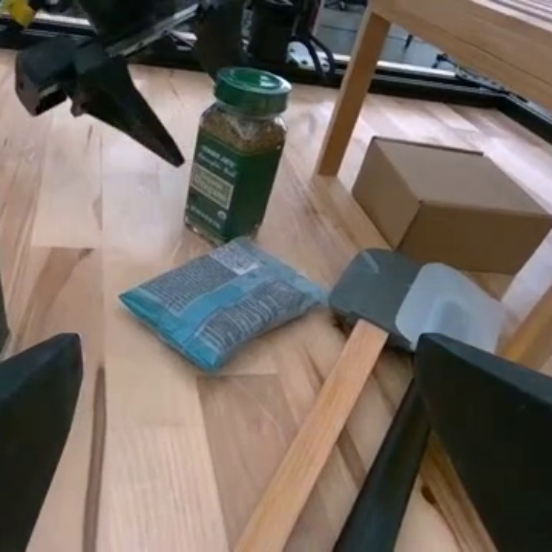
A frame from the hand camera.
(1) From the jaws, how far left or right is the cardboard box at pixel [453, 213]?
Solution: Lining my fingers up with the cardboard box at pixel [453, 213] takes a sideways move of 154 millimeters to the right.
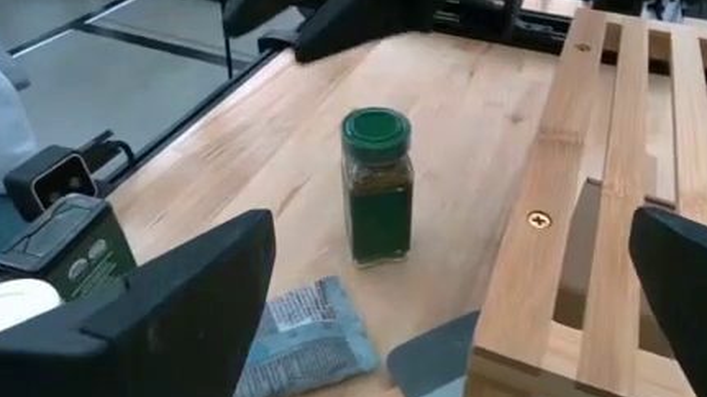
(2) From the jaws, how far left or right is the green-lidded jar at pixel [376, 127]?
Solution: Lining my fingers up with the green-lidded jar at pixel [376, 127] takes a sideways move of 28 millimeters to the left.
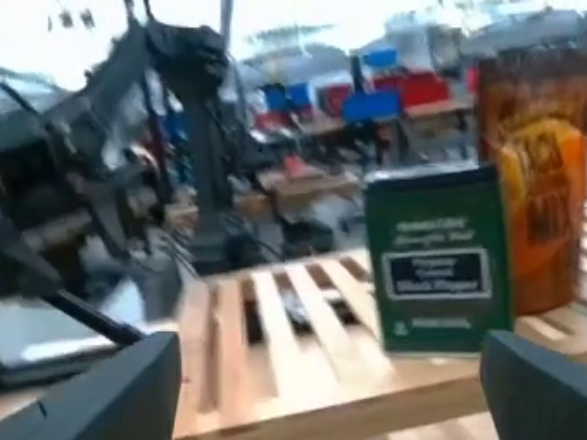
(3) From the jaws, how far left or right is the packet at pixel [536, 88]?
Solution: Lining my fingers up with the packet at pixel [536, 88] takes a sideways move of 107 millimeters to the right.
